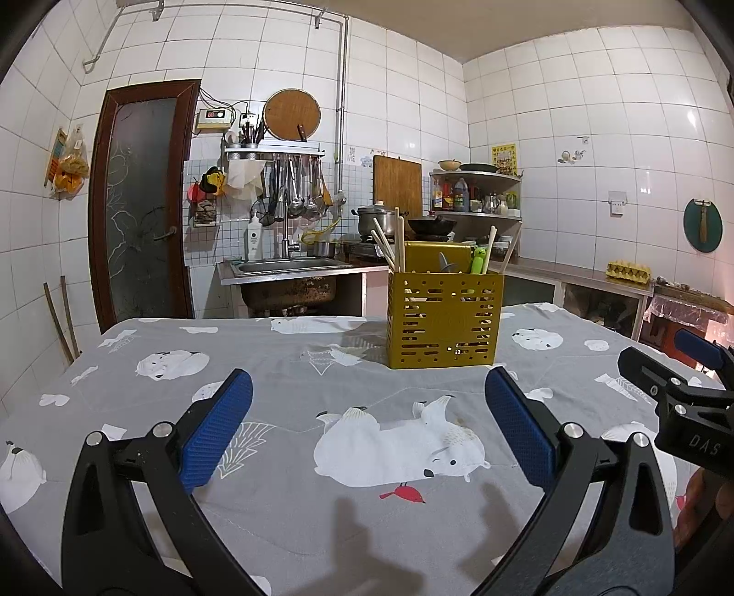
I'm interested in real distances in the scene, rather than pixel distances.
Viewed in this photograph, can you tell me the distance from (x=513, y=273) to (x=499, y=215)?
2.007 feet

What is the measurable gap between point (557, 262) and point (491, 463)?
2.044 m

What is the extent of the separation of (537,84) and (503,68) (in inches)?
16.06

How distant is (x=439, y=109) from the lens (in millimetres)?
2015

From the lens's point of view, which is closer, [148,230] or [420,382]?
[420,382]

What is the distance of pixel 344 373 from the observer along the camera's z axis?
0.347m

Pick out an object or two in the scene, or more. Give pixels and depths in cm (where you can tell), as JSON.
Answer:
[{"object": "brown door", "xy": [142, 201], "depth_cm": 113.6}, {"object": "yellow perforated utensil holder", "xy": [444, 318], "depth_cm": 35.3}, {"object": "green utensil", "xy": [478, 260], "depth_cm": 40.2}, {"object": "steel sink", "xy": [289, 266]}]

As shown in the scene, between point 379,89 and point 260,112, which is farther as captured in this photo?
point 379,89

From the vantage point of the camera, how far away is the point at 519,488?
154mm

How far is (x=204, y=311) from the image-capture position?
4.702 ft

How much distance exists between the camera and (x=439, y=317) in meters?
0.353

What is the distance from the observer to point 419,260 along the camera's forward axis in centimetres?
41.3

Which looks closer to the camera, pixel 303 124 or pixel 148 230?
pixel 148 230

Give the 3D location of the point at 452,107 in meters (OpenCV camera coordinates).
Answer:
(0.767, -1.665, 2.084)

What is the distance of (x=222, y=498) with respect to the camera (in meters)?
0.144

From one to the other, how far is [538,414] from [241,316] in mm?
1288

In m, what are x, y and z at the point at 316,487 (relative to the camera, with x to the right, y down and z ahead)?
(-0.038, 0.145, 0.172)

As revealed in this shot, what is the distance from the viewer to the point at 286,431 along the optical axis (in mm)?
234
